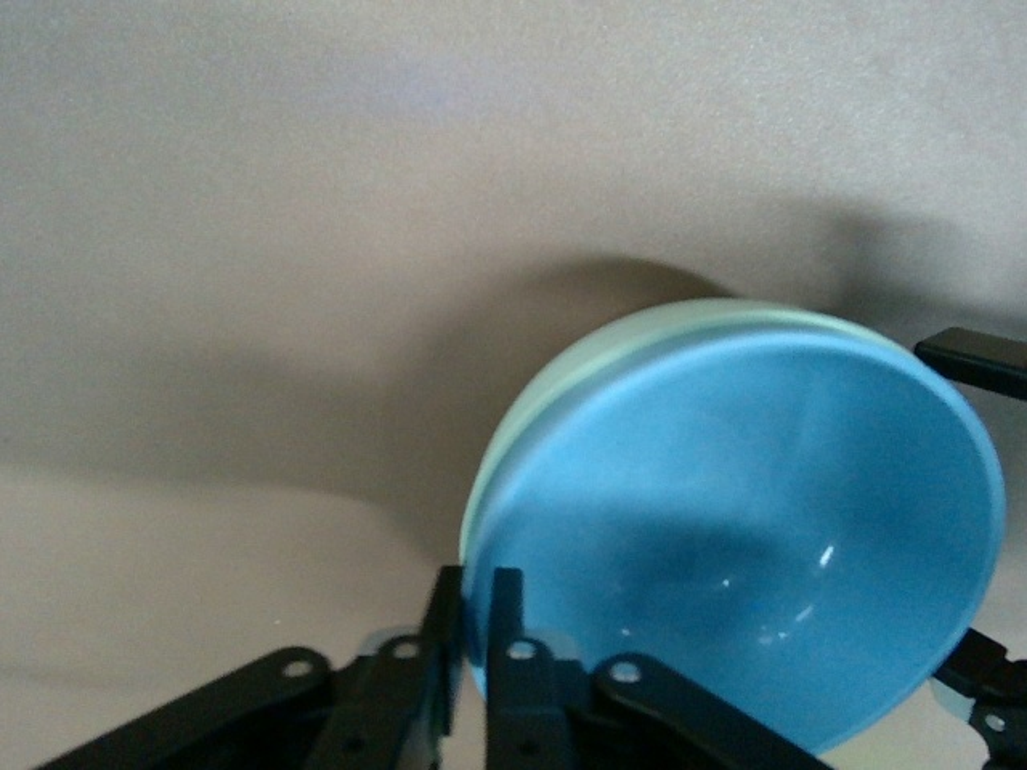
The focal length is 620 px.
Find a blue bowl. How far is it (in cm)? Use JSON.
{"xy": [746, 496], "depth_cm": 19.3}
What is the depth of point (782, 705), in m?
0.183
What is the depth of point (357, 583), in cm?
22.7
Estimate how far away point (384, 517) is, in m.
0.214
